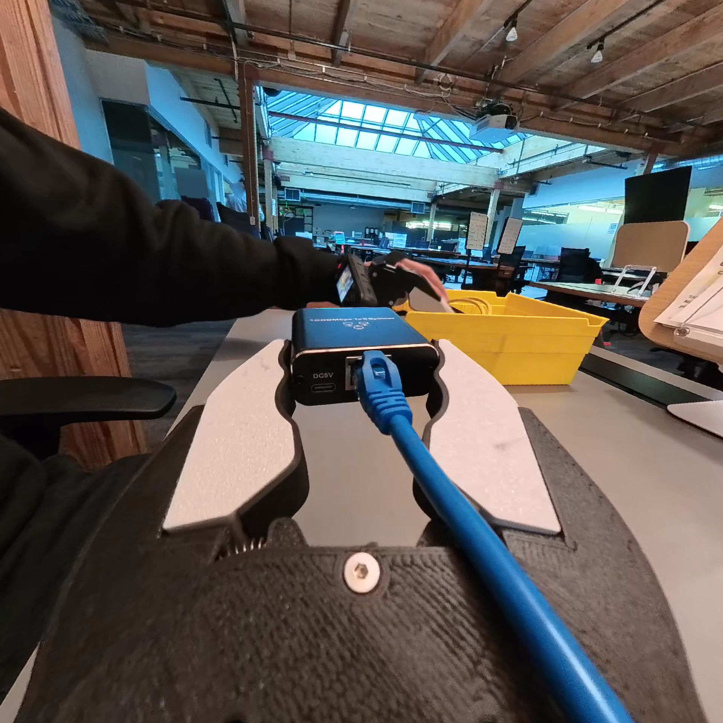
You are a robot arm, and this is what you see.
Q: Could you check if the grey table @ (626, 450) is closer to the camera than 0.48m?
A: yep
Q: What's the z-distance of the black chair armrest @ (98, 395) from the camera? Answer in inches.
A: Approximately 14.6in.
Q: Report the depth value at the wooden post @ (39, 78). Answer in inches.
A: 21.5in from the camera.
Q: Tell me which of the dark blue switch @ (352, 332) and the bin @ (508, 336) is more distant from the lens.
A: Probably the bin.
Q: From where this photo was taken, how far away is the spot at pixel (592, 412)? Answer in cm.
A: That's 37.1cm.
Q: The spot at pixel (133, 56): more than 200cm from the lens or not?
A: yep
